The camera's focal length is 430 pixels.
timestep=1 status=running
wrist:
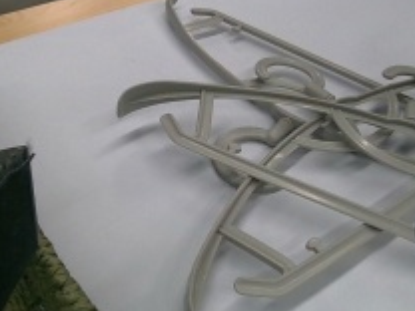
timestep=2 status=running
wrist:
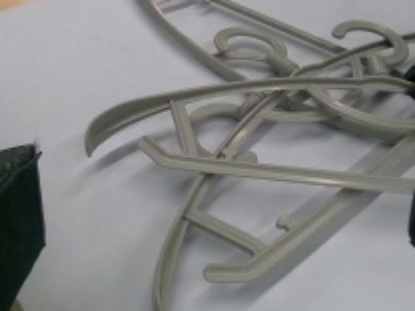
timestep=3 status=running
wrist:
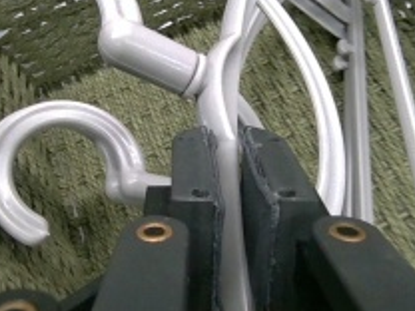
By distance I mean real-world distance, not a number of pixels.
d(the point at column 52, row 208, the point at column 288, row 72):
16.9 cm.
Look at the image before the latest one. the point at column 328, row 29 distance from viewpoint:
44.0 cm.
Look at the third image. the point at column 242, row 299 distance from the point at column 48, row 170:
19.9 cm.
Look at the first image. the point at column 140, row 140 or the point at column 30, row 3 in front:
The point at column 140, row 140.
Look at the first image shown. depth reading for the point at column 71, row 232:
27.4 cm.
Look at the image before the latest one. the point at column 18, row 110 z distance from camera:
32.0 cm.
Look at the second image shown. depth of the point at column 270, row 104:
34.0 cm.
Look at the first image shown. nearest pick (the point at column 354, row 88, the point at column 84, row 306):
The point at column 84, row 306.
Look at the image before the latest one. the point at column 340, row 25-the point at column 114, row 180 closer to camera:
The point at column 114, row 180.
